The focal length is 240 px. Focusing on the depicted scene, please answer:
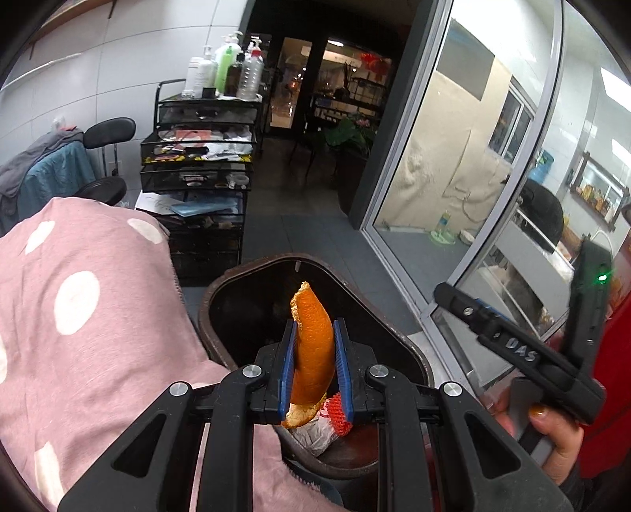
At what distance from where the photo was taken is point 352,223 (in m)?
1.816

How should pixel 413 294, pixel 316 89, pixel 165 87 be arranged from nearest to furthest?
pixel 165 87 < pixel 413 294 < pixel 316 89

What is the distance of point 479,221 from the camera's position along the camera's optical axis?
6.930 feet

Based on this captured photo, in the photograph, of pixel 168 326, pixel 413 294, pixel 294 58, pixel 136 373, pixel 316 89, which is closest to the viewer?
pixel 136 373

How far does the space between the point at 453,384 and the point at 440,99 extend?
1.686 m

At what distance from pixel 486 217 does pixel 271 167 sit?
2.422 metres

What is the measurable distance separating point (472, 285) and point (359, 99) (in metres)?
3.990

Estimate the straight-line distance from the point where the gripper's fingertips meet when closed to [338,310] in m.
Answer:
0.246

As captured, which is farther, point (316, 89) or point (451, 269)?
point (316, 89)

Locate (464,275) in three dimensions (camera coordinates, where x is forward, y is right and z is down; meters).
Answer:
(0.965, 0.678, 0.051)

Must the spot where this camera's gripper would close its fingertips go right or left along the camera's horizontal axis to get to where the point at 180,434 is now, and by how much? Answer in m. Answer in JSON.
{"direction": "left", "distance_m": 0.038}

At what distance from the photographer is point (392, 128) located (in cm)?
127.2

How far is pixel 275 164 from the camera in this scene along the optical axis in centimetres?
262.4

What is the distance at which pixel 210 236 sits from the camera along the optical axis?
89.0 centimetres

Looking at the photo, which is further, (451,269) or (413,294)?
(451,269)

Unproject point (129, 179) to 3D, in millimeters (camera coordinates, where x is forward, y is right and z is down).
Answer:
(952, -1004, -454)

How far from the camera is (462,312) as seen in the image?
0.144m

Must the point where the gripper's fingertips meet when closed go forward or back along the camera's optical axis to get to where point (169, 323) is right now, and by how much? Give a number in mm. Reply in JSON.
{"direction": "forward", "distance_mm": 81}

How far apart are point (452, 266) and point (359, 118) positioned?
1621 millimetres

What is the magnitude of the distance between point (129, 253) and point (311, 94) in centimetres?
420.7

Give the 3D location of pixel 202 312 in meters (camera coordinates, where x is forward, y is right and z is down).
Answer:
(0.256, -0.132, 0.055)

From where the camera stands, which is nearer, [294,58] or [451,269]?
[451,269]

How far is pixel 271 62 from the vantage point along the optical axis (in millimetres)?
2746

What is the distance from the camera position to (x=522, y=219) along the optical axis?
29.06 inches

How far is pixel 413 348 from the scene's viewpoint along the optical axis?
0.973 feet

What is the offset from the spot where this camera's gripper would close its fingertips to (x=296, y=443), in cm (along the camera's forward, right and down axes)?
(5.0, -1.9, 13.3)

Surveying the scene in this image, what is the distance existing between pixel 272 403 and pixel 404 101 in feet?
5.143
